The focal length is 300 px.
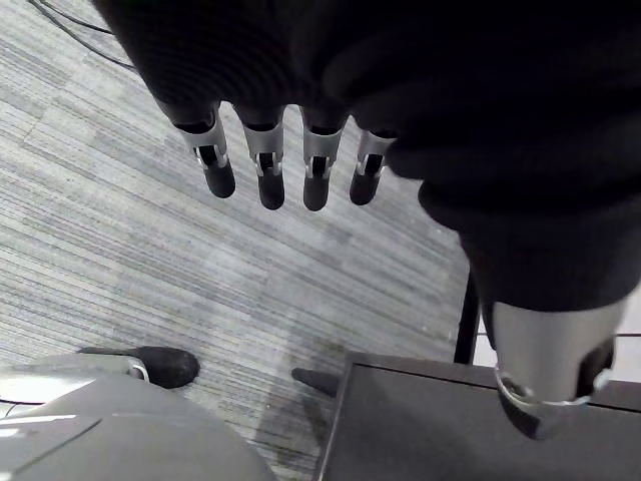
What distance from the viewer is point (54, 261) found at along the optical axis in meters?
0.484

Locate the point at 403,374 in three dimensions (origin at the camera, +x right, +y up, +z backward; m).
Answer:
(0.086, -0.142, -0.344)

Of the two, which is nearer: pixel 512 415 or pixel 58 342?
pixel 512 415

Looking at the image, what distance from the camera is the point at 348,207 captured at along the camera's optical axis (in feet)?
2.412

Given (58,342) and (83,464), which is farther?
(58,342)

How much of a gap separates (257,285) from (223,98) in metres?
0.561

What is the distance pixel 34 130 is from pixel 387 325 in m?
0.771

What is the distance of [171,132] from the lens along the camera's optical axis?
23.22 inches

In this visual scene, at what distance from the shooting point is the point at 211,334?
564 mm

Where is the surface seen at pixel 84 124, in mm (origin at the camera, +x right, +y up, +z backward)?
(-427, 219, -531)

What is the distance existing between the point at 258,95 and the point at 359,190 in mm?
109

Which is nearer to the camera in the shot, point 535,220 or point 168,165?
point 535,220

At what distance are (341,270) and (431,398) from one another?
1.382 feet

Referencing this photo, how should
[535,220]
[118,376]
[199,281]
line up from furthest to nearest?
[199,281], [118,376], [535,220]

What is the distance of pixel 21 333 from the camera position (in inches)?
17.83

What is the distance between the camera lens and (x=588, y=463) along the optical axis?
176mm

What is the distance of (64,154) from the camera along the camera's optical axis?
51.2 cm

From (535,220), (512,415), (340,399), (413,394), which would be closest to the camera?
(535,220)

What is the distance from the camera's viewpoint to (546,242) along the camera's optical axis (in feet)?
0.181

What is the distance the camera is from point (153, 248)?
0.546 metres

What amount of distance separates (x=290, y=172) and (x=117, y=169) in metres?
0.327

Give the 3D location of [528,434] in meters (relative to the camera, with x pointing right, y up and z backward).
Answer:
(0.062, -0.057, -0.093)

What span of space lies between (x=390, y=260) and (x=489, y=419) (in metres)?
0.532
